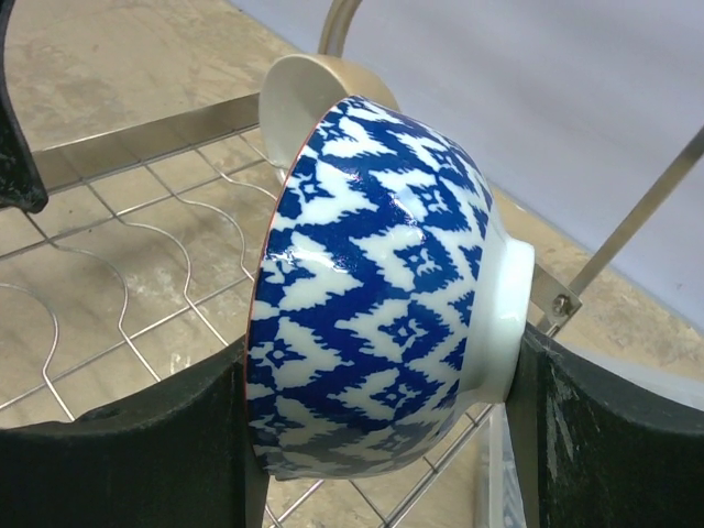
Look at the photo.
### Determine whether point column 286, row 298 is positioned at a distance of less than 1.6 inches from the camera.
Nope.

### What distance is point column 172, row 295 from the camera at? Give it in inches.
Roughly 13.3 inches from the viewpoint.

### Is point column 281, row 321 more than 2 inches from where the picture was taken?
Yep.

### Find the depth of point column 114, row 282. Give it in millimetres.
About 336 millimetres.

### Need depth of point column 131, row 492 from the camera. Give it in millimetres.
Point column 131, row 492 sits about 63 millimetres away.

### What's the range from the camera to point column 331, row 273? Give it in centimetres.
I'd say 9.7 centimetres.

